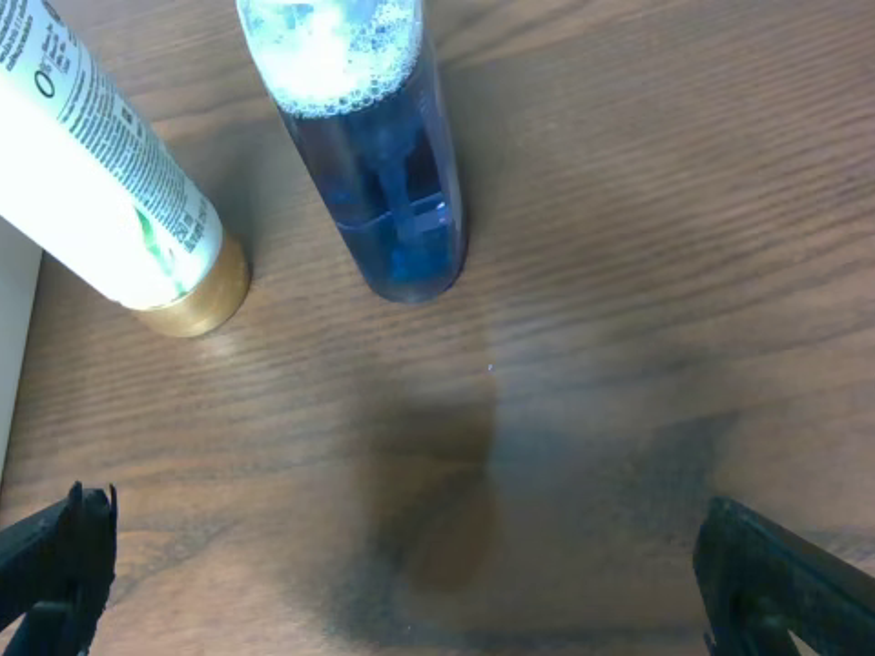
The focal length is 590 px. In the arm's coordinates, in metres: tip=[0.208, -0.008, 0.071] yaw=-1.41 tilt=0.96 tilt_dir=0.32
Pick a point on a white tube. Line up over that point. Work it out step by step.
White tube: at (53, 128)
Going straight down, the gripper lands at: (469, 594)
Error right in the picture ≈ -0.085 m
Error up in the picture ≈ 0.097 m
Picture right, in the arm's axes = (cos(yaw), sin(yaw)) = (cos(-1.41), sin(-1.41)) = (0.160, -0.987)
Picture up, in the arm's axes = (-sin(yaw), cos(yaw)) = (0.987, 0.160)
Move = error right * picture right + error up * picture up = -0.085 * (0.160, -0.987) + 0.097 * (0.987, 0.160) = (0.082, 0.099) m
Target = tip + move = (0.208, -0.008) + (0.082, 0.099) = (0.290, 0.091) m
Distance to move = sqrt(0.082^2 + 0.099^2) = 0.129 m
Lined up already (within 0.02 m)? 0.129 >= 0.02, so no
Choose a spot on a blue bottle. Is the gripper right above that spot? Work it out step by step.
Blue bottle: at (374, 153)
Going straight down, the gripper lands at: (469, 594)
Error right in the picture ≈ -0.009 m
Error up in the picture ≈ 0.096 m
Picture right, in the arm's axes = (cos(yaw), sin(yaw)) = (cos(-1.41), sin(-1.41)) = (0.160, -0.987)
Picture up, in the arm's axes = (-sin(yaw), cos(yaw)) = (0.987, 0.160)
Move = error right * picture right + error up * picture up = -0.009 * (0.160, -0.987) + 0.096 * (0.987, 0.160) = (0.093, 0.024) m
Target = tip + move = (0.208, -0.008) + (0.093, 0.024) = (0.301, 0.016) m
Distance to move = sqrt(0.093^2 + 0.024^2) = 0.096 m
Lined up (within 0.02 m)? 0.096 >= 0.02, so no
